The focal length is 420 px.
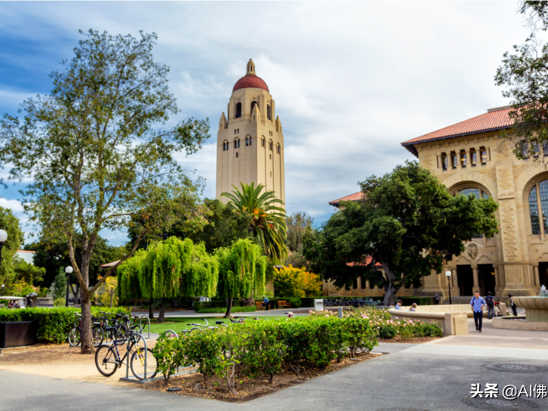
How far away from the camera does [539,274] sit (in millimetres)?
39958

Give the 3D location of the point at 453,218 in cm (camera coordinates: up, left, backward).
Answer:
(-96, -1374, -3195)

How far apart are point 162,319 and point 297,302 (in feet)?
67.8

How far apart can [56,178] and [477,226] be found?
94.5ft

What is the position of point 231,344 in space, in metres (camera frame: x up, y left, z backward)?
(-2.56, 0.79, -7.68)

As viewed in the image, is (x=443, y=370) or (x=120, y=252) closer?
(x=443, y=370)

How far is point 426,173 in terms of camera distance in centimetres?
3395

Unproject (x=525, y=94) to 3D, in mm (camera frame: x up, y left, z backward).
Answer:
(3473, -7866, -13077)

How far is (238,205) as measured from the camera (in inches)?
1645

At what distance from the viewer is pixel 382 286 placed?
3621cm

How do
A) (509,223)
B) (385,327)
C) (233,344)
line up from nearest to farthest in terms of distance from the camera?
(233,344) → (385,327) → (509,223)

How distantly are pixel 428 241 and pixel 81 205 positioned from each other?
87.3ft

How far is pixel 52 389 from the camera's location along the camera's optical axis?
25.2ft

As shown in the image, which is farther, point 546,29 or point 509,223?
point 509,223

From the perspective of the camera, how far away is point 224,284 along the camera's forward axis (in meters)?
26.3

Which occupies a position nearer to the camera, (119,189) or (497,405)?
(497,405)

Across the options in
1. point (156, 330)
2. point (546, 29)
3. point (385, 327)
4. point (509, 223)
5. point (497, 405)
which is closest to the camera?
point (497, 405)

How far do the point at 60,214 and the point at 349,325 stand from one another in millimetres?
9019

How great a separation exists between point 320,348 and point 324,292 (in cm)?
4304

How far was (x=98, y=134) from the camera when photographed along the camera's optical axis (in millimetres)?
13257

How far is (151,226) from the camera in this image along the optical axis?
44.0 feet

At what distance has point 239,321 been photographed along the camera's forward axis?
10.5 metres

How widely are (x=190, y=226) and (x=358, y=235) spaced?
2095 centimetres
